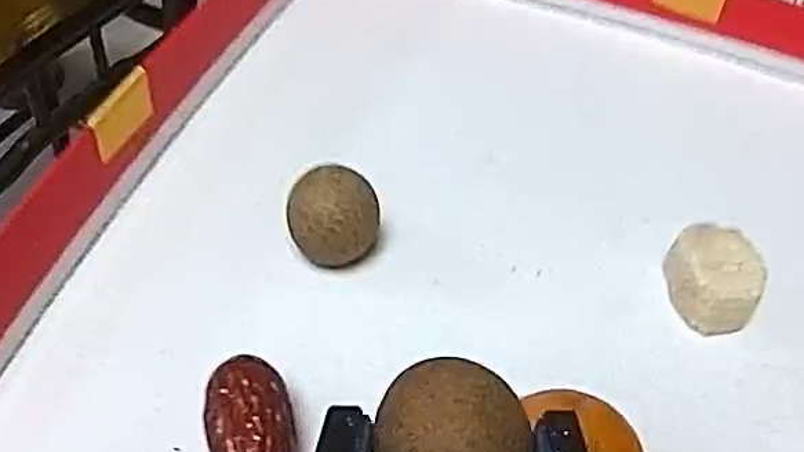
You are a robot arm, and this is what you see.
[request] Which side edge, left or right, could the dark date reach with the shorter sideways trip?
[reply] left
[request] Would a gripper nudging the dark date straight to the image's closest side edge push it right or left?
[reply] left
